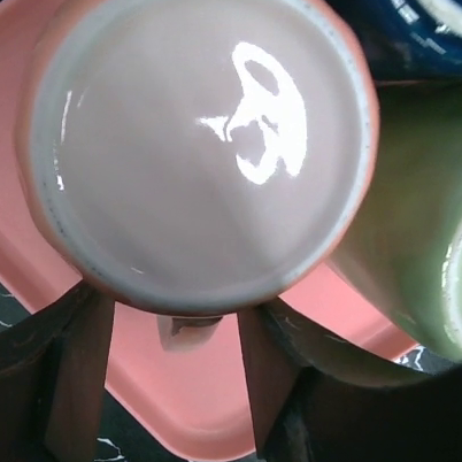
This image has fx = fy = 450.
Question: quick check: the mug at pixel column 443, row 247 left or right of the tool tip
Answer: right

